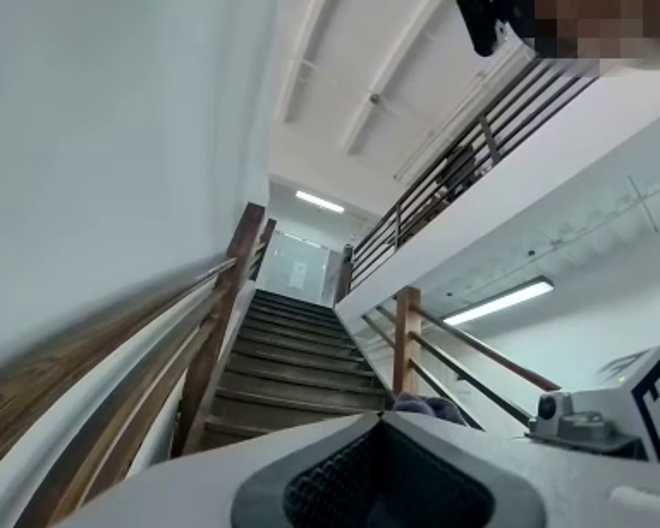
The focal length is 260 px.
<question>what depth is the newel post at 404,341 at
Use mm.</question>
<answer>1791 millimeters</answer>
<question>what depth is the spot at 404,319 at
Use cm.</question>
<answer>187.8 centimeters</answer>
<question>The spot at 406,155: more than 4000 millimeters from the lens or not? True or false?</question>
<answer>true</answer>
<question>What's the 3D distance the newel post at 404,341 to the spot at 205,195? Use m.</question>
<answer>1.548 meters</answer>
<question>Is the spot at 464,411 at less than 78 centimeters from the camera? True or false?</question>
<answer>false</answer>
